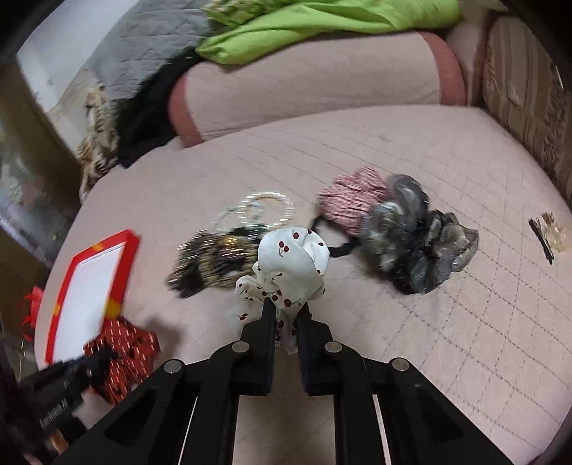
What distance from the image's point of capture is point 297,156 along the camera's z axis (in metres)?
0.320

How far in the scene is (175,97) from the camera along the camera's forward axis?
454 mm

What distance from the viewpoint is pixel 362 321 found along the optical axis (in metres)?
0.166

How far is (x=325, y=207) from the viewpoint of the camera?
0.215 meters

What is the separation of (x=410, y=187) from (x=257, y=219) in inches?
6.98

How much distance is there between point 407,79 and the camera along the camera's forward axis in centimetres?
32.9

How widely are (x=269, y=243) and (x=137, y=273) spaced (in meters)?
0.272

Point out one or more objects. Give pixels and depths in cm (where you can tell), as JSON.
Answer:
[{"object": "pink bolster", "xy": [315, 85], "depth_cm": 39.0}, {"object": "white cherry-print scrunchie", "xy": [289, 264], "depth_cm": 10.7}, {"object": "small hair clip", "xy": [541, 239]}, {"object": "green cloth", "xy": [321, 25]}, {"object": "pink patterned scrunchie", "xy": [352, 204], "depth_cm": 19.6}]

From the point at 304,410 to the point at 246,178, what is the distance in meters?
0.305

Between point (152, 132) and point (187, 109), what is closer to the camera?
point (187, 109)

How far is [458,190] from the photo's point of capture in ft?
0.660

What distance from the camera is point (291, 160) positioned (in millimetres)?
317

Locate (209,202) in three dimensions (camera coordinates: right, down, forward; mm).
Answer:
(-110, -67, 314)

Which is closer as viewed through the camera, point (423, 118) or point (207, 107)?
point (423, 118)

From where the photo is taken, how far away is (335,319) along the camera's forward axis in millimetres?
175

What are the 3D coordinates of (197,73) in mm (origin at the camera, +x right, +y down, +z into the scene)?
(-229, -467, 419)

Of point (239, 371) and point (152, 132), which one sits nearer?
point (239, 371)

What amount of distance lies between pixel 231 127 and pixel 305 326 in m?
0.541
